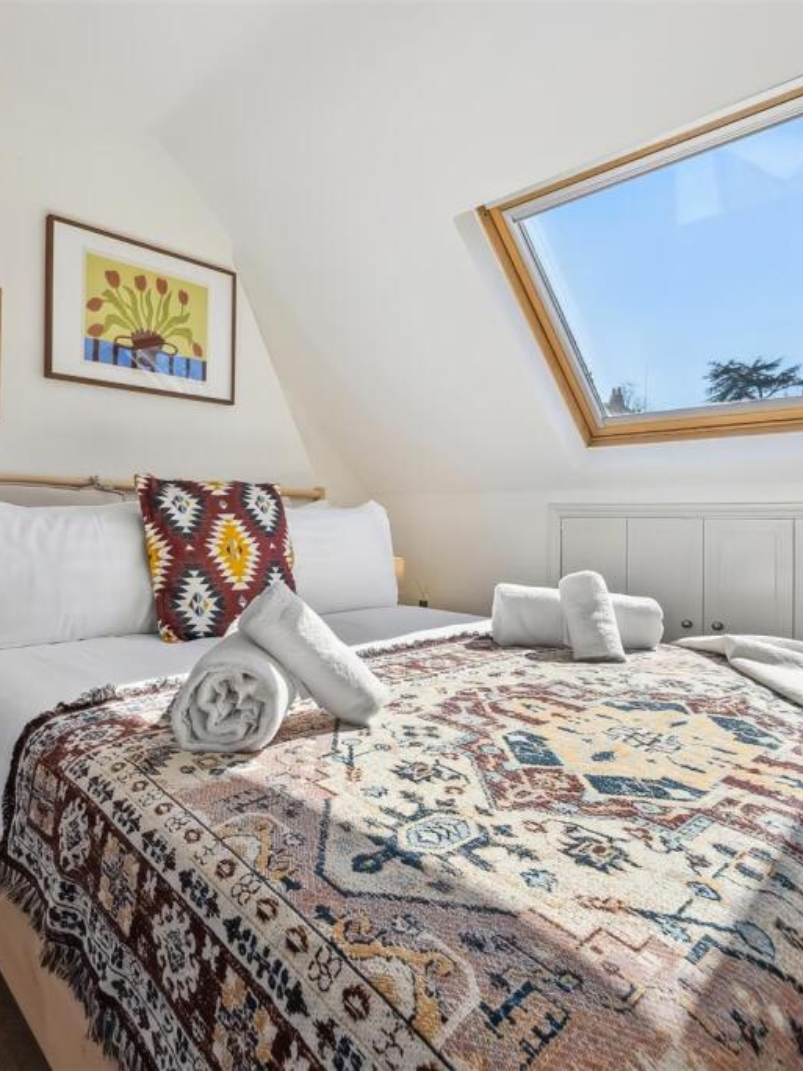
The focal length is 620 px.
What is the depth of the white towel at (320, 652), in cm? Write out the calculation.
Edges: (254, 599), (378, 713)
Real span ≈ 24.3 cm
Span in pixels = √((378 − 254)² + (713 − 599)²) = 168 px
Depth = focal length × real span / span in pixels = 620 × 24.3 / 168 = 89.7 cm
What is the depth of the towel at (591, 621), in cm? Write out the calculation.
Edges: (577, 571), (600, 661)
Real span ≈ 20.1 cm
Span in pixels = √((600 − 577)² + (661 − 571)²) = 93 px
Depth = focal length × real span / span in pixels = 620 × 20.1 / 93 = 134.0 cm
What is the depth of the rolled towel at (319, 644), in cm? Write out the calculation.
Edges: (253, 600), (377, 714)
Real span ≈ 24.4 cm
Span in pixels = √((377 − 253)² + (714 − 600)²) = 168 px
Depth = focal length × real span / span in pixels = 620 × 24.4 / 168 = 90.0 cm
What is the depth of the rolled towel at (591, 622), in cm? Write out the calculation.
Edges: (577, 571), (599, 662)
Real span ≈ 20.1 cm
Span in pixels = √((599 − 577)² + (662 − 571)²) = 94 px
Depth = focal length × real span / span in pixels = 620 × 20.1 / 94 = 132.6 cm
